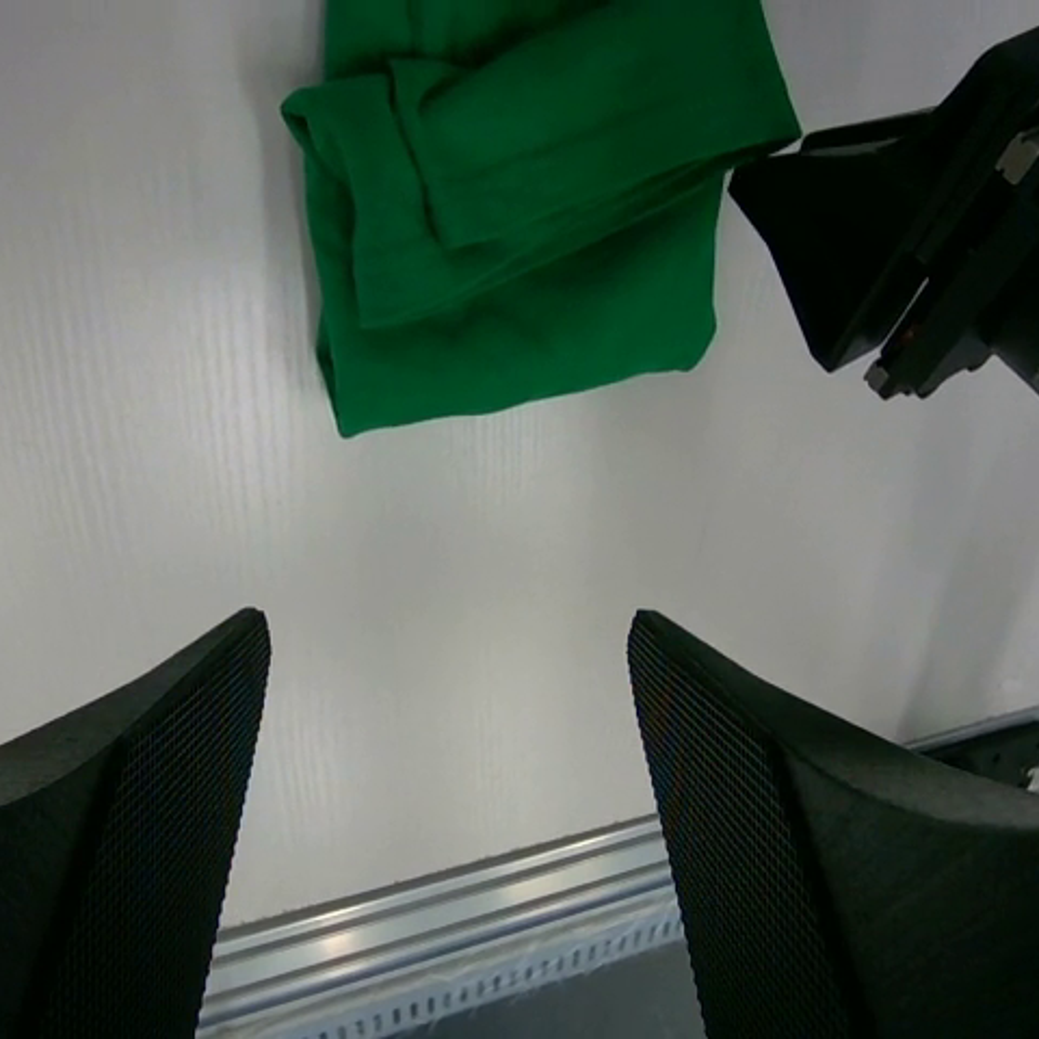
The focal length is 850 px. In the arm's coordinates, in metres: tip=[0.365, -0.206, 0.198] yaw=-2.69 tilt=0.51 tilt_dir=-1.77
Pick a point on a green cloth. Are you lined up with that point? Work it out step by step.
Green cloth: at (518, 161)
Where the gripper would land: (285, 349)
Offset right in the picture ≈ 0.074 m
Offset up in the picture ≈ 0.064 m
Picture right, in the arm's axes = (cos(yaw), sin(yaw)) = (cos(-2.69), sin(-2.69)) = (-0.900, -0.436)
Picture up, in the arm's axes = (-sin(yaw), cos(yaw)) = (0.436, -0.900)
Move = offset right × picture right + offset up × picture up = 0.074 × (-0.900, -0.436) + 0.064 × (0.436, -0.900) = (-0.039, -0.090) m
Target = tip + move = (0.365, -0.206) + (-0.039, -0.090) = (0.326, -0.296) m
Distance to move = √((-0.039)² + (-0.090)²) = 0.098 m
Lined up (within 0.02 m)? 0.098 ≥ 0.02, so no
